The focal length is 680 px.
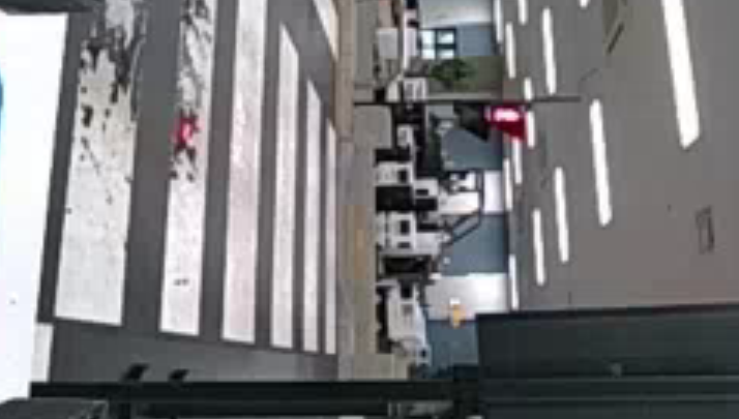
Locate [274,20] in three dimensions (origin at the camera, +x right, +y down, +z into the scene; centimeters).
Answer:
(-61.0, -121.5, 428.9)

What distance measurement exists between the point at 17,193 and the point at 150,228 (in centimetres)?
201.7

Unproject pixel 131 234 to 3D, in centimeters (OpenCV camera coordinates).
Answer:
(-83.3, 8.7, 233.6)

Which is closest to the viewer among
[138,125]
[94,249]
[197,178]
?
[94,249]

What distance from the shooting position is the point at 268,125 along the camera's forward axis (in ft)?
13.339

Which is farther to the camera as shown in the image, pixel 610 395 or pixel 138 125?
pixel 138 125

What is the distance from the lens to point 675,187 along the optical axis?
13.802ft

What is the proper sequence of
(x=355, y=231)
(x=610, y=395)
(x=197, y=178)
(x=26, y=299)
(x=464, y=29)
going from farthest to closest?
1. (x=464, y=29)
2. (x=355, y=231)
3. (x=197, y=178)
4. (x=610, y=395)
5. (x=26, y=299)

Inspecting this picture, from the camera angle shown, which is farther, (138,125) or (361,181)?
(361,181)

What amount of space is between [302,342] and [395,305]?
7.249ft

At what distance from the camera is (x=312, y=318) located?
16.754ft

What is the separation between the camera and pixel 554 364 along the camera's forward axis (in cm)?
161.4

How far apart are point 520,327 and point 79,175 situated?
135.3 cm

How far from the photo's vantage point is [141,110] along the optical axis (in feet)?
7.980

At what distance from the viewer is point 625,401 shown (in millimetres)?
1563

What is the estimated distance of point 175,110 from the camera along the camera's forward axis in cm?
272.6

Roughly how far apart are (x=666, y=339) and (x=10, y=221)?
1.480m

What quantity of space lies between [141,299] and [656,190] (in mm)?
3452

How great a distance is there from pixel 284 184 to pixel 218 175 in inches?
48.40

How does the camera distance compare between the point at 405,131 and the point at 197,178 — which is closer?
the point at 197,178

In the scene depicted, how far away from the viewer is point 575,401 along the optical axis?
1572mm

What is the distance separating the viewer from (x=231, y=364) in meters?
3.301

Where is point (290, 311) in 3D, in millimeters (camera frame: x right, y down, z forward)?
(-530, 680, 4478)
